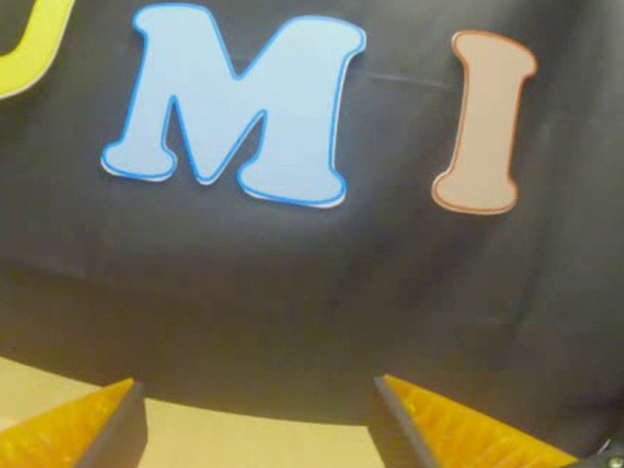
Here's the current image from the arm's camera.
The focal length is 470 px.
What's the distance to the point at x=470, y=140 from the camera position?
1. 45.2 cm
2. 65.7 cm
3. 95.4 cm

2. 65.7 cm

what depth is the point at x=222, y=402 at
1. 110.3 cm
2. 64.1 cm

2. 64.1 cm

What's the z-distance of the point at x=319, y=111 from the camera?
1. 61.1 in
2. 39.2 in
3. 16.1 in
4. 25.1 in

4. 25.1 in

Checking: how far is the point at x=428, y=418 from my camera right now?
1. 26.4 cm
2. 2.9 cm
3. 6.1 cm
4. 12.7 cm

4. 12.7 cm

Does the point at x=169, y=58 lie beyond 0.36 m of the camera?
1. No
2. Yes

2. Yes

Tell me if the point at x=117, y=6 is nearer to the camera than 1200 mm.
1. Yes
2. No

1. Yes

